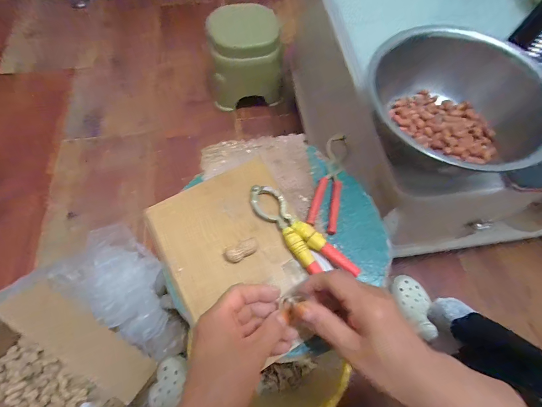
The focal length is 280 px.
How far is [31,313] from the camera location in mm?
600

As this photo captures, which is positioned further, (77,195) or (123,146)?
(123,146)

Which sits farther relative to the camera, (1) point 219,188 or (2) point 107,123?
(2) point 107,123

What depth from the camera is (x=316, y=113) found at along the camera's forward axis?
907 mm

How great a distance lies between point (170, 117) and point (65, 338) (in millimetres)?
762

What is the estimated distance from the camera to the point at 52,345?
613 millimetres

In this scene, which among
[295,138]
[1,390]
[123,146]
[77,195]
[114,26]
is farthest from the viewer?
[114,26]

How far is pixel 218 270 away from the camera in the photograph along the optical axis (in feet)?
1.097

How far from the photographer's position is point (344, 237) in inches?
14.26

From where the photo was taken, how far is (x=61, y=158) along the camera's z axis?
2.900 feet

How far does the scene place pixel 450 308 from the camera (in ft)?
1.441

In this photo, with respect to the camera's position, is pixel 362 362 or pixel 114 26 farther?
pixel 114 26

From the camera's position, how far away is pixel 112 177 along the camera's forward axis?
89.3cm

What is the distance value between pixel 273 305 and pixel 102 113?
108.7cm

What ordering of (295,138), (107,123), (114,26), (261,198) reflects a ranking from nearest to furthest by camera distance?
(261,198), (295,138), (107,123), (114,26)

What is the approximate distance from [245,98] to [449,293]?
88.1 centimetres

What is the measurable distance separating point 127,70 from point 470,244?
1281 mm

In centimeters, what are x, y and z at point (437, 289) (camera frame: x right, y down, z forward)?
(48.5, 25.0, 82.9)

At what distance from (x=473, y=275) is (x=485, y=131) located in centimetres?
56.3

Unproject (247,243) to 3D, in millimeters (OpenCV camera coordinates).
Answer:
(-27, 46, 329)

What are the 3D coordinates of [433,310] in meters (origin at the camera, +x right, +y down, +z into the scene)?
(0.262, 0.173, 0.460)

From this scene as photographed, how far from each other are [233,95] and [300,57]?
250 millimetres

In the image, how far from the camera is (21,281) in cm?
60.8
